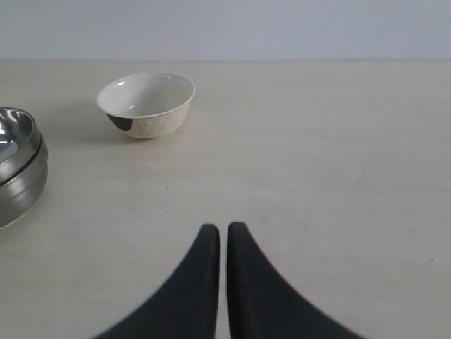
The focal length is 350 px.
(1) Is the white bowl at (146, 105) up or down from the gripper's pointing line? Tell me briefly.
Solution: The gripper should go down.
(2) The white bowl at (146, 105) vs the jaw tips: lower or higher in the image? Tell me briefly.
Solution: In the image, the white bowl at (146, 105) appears higher than the jaw tips.
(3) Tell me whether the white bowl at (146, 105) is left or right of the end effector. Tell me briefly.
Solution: Confirmed: left.
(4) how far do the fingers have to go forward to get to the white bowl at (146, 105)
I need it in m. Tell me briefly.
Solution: 0.397 m ahead.
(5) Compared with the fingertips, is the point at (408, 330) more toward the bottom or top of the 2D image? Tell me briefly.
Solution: The point at (408, 330) is nearer the bottom of the 2D image than the fingertips.
